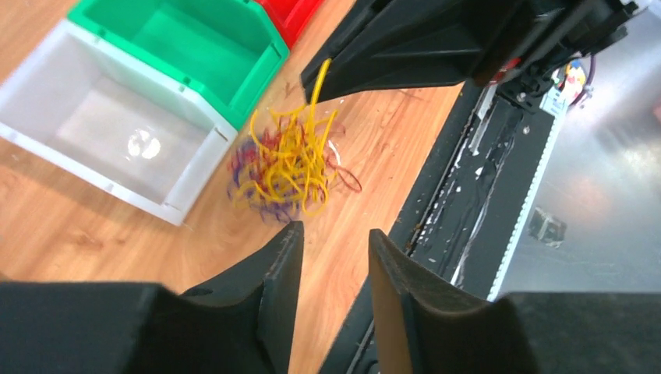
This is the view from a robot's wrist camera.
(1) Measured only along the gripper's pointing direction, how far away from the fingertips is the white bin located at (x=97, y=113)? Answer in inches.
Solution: about 8.6 in
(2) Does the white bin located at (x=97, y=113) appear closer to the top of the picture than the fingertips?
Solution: yes
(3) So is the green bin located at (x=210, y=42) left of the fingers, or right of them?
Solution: left
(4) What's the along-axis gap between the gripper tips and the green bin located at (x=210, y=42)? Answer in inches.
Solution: about 12.8 in
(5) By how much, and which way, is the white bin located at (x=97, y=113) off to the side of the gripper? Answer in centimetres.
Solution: left 27.1 cm
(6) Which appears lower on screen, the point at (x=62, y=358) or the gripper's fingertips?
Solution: the point at (x=62, y=358)
